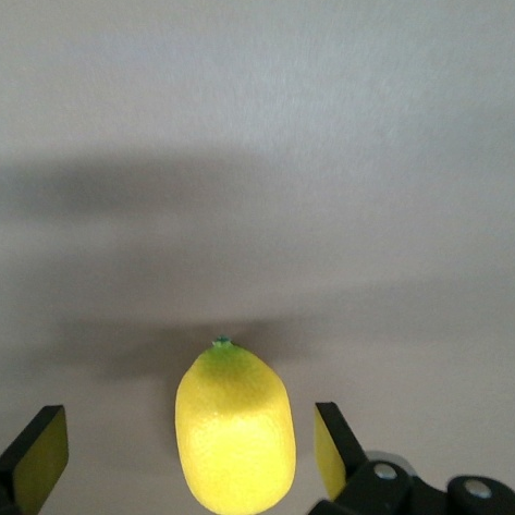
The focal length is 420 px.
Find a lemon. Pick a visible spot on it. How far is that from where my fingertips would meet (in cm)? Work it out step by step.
Where the fingertips would meet: at (191, 408), depth: about 16.4 cm
Lemon: at (232, 442), depth: about 18.9 cm
Forward = object depth - fingertip depth = 18.9 - 16.4 = 2.5 cm
Right of the fingertips: about 1.7 cm
Down from the fingertips: about 2.5 cm
Total distance = sqrt(forward^2 + right^2 + down^2) = sqrt(2.5^2 + 1.7^2 + 2.5^2) = 3.9 cm
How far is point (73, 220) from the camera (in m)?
0.22
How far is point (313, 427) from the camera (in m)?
0.25
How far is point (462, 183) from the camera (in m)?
0.21
